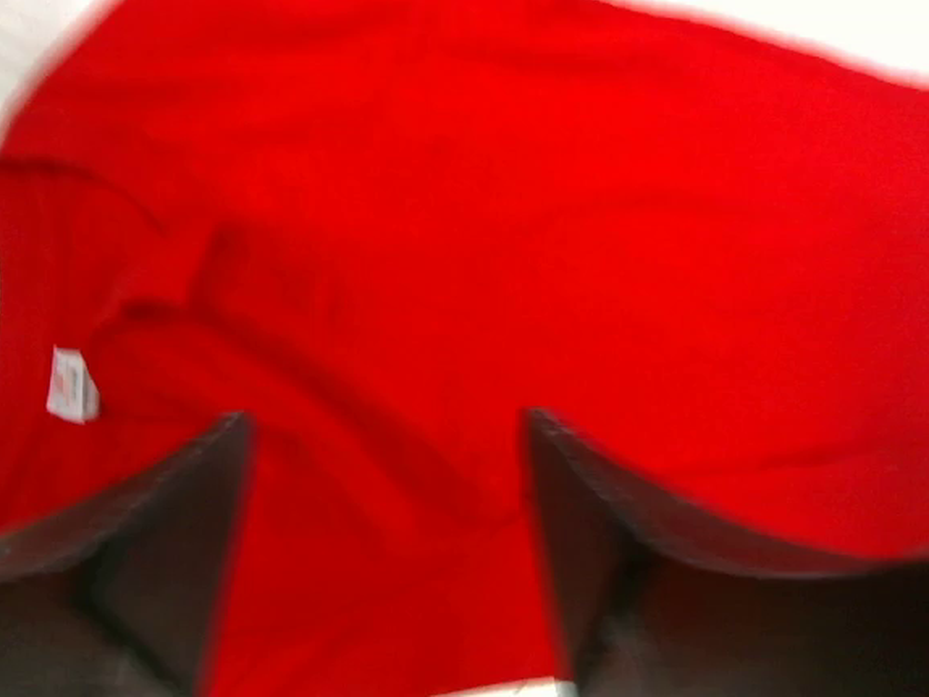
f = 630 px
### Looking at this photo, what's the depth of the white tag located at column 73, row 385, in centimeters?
24.2 cm.

